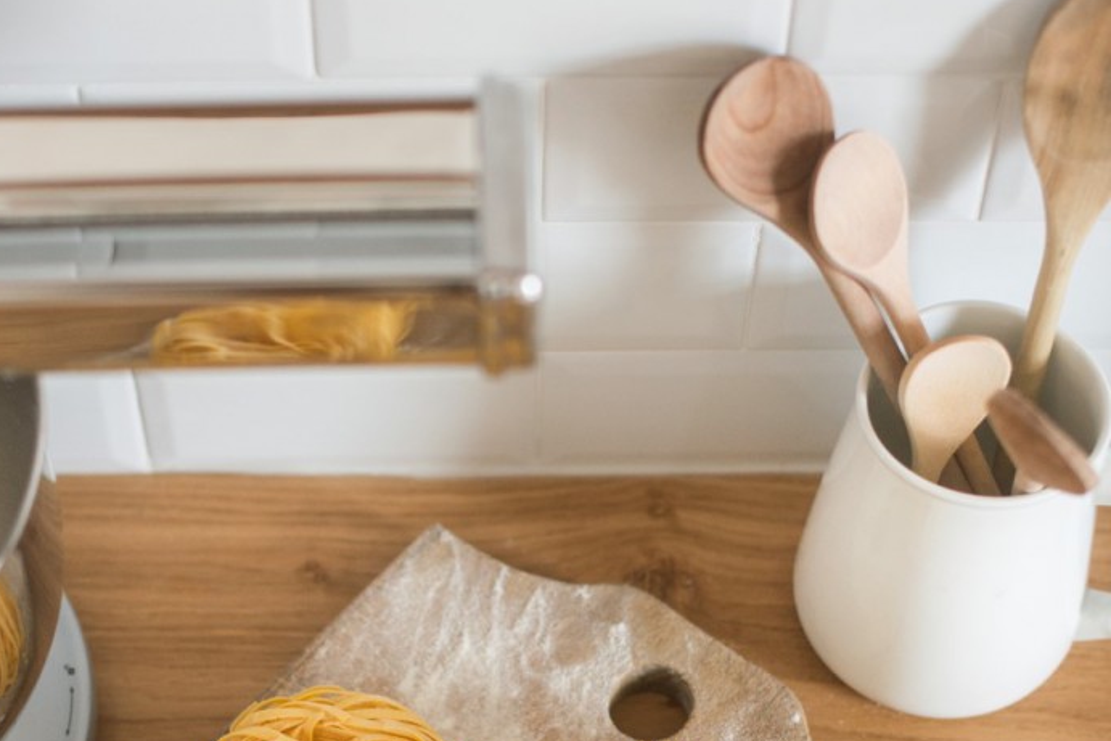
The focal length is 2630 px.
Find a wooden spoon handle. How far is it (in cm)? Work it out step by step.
Pixel: (1045, 311)
Endpoints: (1024, 394), (1065, 232)
Span in pixels = sqrt((1065 - 1024)^2 + (394 - 232)^2) = 167 px
True span ≈ 6.7 cm
Depth = focal length * true span / span in pixels = 2630 * 6.7 / 167 = 105.5 cm
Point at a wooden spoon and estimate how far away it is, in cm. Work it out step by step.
Pixel: (883, 257)
Endpoints: (835, 142), (989, 492)
Span in pixels = sqrt((989 - 835)^2 + (492 - 142)^2) = 382 px
True span ≈ 15.4 cm
Depth = focal length * true span / span in pixels = 2630 * 15.4 / 382 = 106.0 cm
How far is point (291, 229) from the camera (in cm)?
87.1
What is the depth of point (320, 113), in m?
0.89
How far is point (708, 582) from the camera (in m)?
1.18
